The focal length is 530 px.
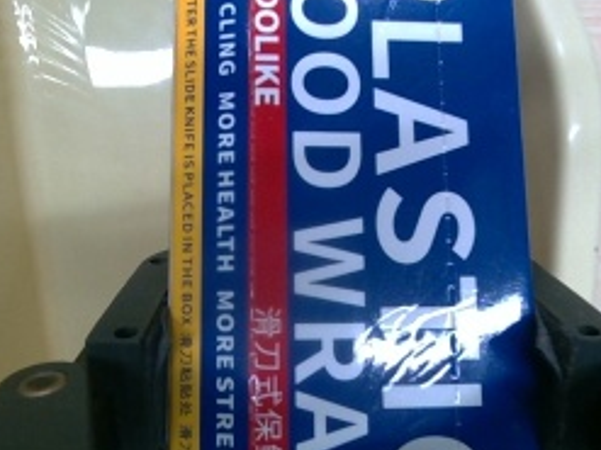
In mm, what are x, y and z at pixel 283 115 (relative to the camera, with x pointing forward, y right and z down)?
(81, -3, -17)

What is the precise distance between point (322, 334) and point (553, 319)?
0.035m

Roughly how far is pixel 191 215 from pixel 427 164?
37mm

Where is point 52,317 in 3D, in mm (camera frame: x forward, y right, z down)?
(226, -109, 41)

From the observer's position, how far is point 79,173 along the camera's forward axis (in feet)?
0.734

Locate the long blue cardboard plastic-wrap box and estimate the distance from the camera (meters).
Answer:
(375, 261), 0.080 meters

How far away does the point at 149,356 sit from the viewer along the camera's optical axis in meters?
0.073

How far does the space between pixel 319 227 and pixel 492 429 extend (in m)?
0.040

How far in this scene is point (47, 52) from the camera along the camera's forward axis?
214 millimetres

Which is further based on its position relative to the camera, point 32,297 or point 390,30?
point 32,297

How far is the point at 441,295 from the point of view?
0.263 feet

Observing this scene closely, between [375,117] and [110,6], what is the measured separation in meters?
0.176

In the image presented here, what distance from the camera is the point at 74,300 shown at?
0.757 ft

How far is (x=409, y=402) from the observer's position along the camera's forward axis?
7.8cm

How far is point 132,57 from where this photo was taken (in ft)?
0.725

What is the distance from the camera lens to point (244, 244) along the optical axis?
7.9 cm

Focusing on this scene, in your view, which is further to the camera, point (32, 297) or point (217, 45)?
point (32, 297)

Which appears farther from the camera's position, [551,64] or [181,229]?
[551,64]
